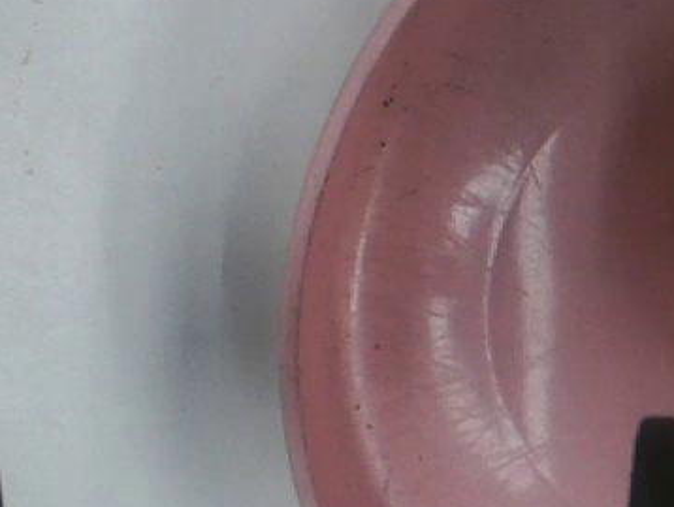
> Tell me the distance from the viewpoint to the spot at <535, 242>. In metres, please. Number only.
0.187
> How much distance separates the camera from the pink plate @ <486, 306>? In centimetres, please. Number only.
18.7
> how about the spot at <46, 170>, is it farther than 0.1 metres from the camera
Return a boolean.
True
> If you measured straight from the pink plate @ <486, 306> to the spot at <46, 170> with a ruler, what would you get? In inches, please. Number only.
3.6
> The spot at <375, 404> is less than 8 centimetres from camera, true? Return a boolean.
False
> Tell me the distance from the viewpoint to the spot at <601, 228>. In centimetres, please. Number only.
18.8
